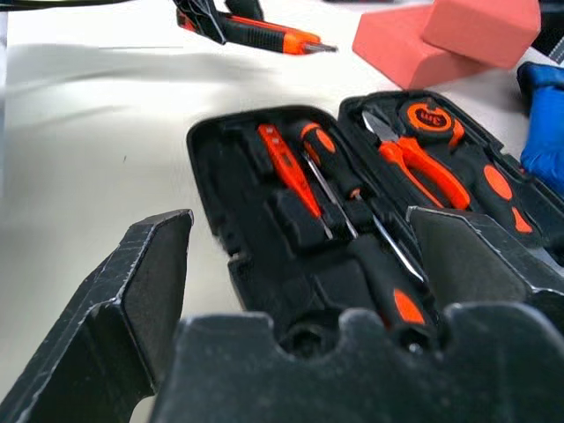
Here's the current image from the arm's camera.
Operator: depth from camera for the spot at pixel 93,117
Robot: Somewhere near 309 mm.
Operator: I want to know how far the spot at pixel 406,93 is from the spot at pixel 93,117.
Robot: Around 302 mm.
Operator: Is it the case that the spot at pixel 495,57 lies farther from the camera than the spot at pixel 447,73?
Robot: no
